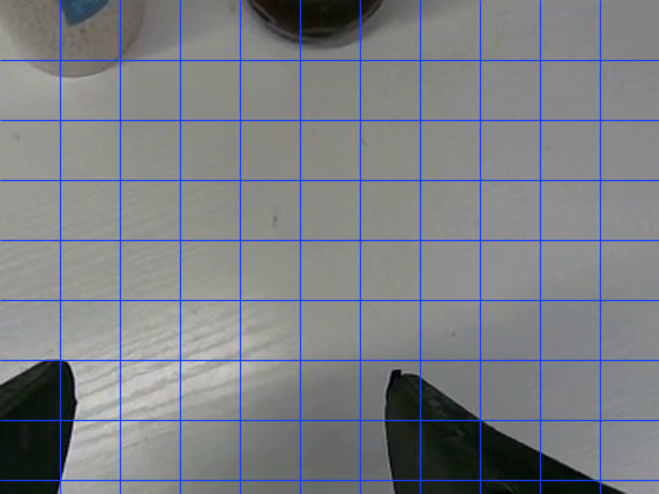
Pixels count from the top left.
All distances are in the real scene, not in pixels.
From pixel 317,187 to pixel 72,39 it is 114 millimeters.
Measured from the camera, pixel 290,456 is 283 millimeters away.
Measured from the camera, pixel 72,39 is 277 millimeters away.
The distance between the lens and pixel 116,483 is 273 millimeters.
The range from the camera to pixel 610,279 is 313 millimeters.
